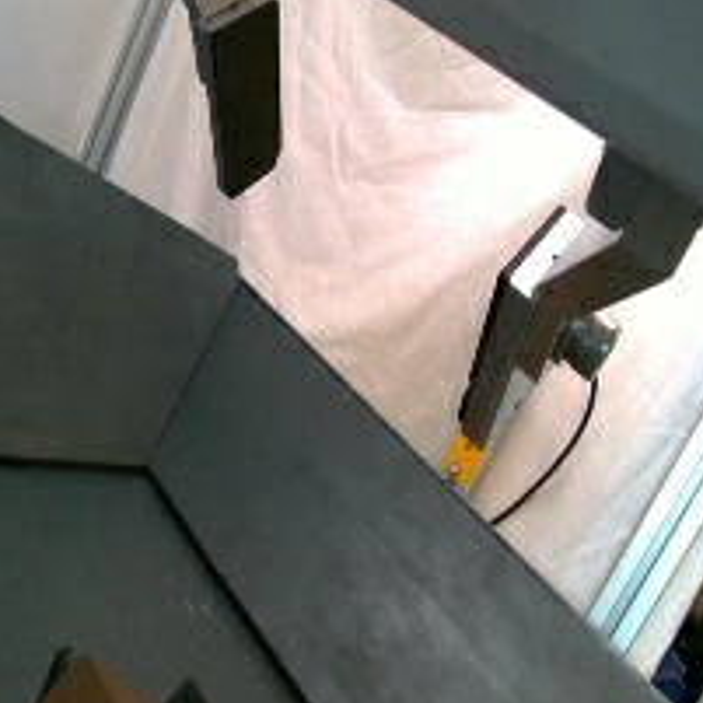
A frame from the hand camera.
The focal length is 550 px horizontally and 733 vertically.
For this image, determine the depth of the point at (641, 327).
About 22.1 inches.
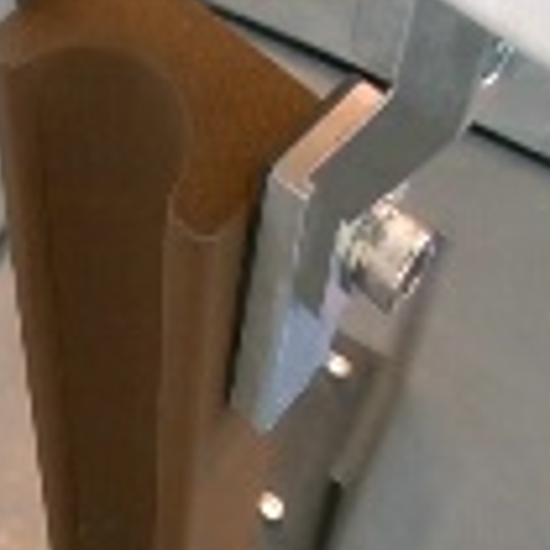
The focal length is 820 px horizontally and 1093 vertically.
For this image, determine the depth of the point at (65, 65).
About 5.1 inches.
